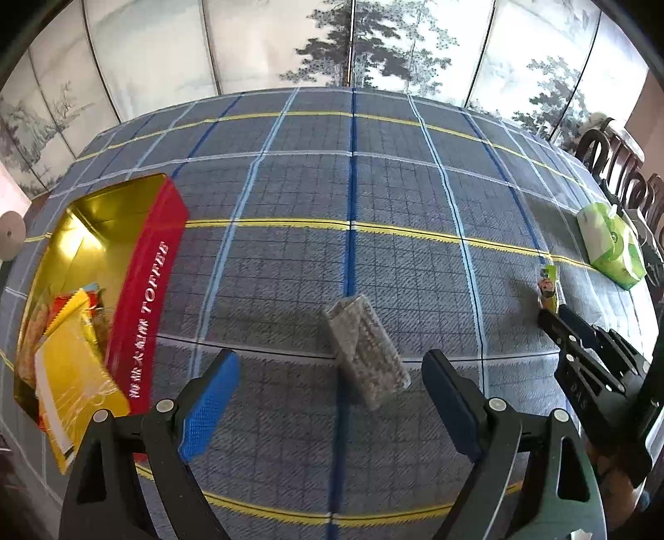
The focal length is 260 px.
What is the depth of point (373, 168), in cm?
24.8
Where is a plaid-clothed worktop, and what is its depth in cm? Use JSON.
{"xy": [353, 187], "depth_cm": 23.1}
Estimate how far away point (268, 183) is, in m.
0.233
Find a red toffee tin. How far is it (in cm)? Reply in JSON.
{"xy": [145, 299], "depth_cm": 14.7}
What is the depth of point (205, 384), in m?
0.079
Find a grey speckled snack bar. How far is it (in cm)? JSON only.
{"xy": [365, 345], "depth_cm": 13.0}
